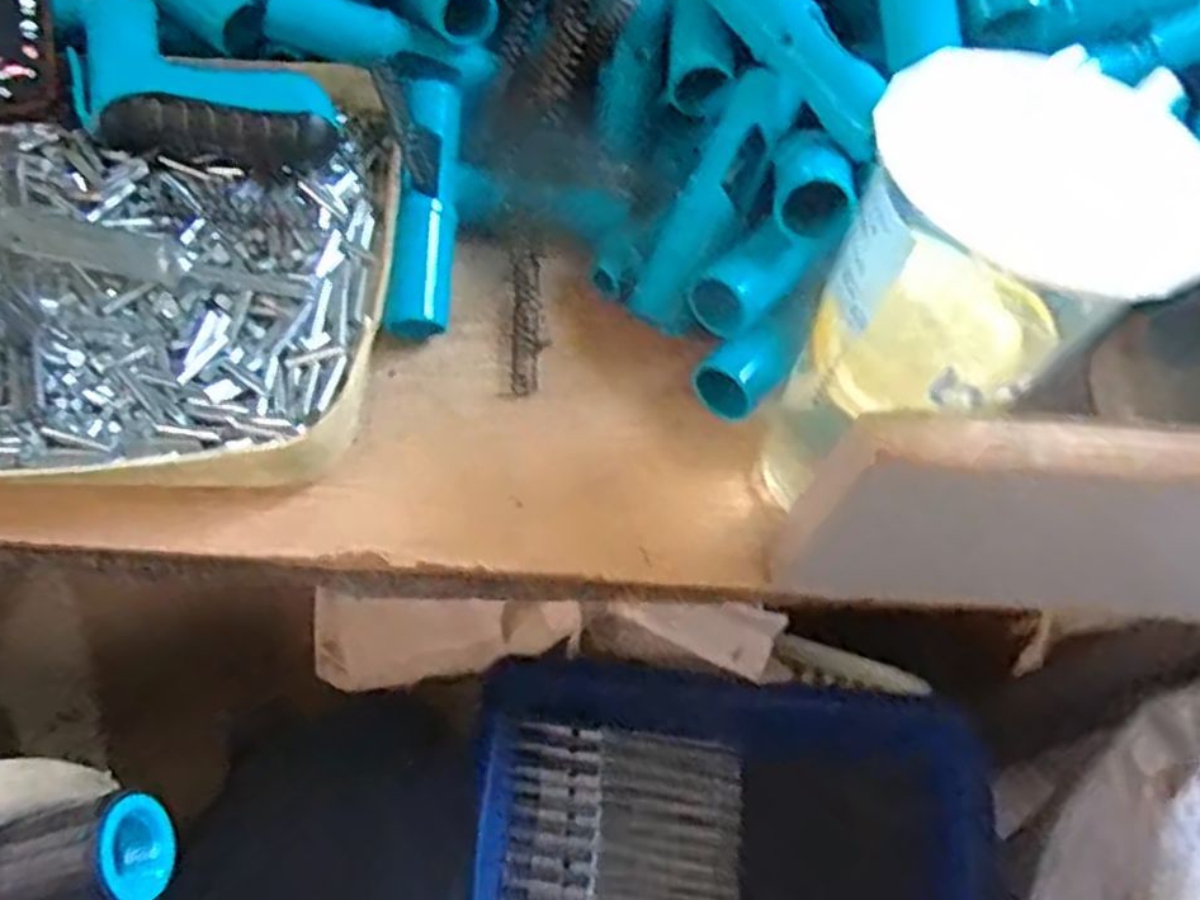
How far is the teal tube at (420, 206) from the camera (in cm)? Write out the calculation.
Edges: (418, 69), (423, 341)
True size ~ 12.7 cm
Size in pixels = sqrt((423 - 418)**2 + (341 - 69)**2) = 272 px
Focal length ~ 930 px
Depth = focal length * true size / size in pixels = 930 * 12.7 / 272 = 43.4 cm
